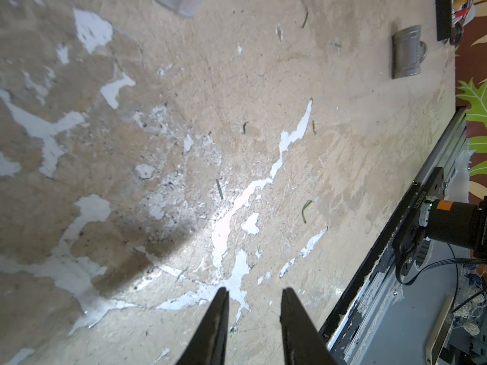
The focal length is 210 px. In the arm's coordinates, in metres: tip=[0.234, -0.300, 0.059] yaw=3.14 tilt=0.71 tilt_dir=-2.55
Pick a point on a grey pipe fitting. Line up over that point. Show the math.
Grey pipe fitting: at (407, 52)
Where the gripper would land: (210, 259)
Gap right in the image: about 0.232 m
Gap up in the image: about 0.173 m
Image right, in the arm's axes = (cos(yaw), sin(yaw)) = (cos(3.14), sin(3.14)) = (-1.000, 0.002)
Image up, in the arm's axes = (-sin(yaw), cos(yaw)) = (-0.002, -1.000)
Move = gap right * image right + gap up * image up = 0.232 * (-1.000, 0.002) + 0.173 * (-0.002, -1.000) = (-0.232, -0.173) m
Goal = tip + move = (0.234, -0.300) + (-0.232, -0.173) = (0.002, -0.473) m
Length of the move = sqrt((-0.232)^2 + (-0.173)^2) = 0.289 m
Lined up before moving (within 0.02 m)? 0.289 >= 0.02, so no
